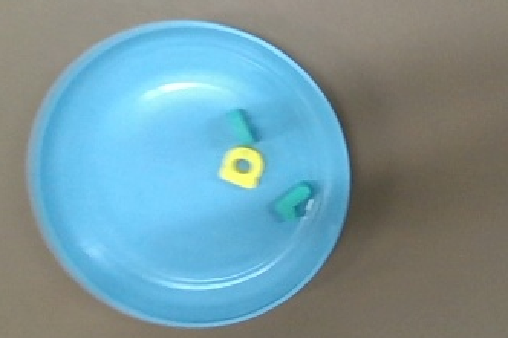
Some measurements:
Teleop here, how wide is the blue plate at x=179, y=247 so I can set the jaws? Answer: About 0.199 m, judging by the image.
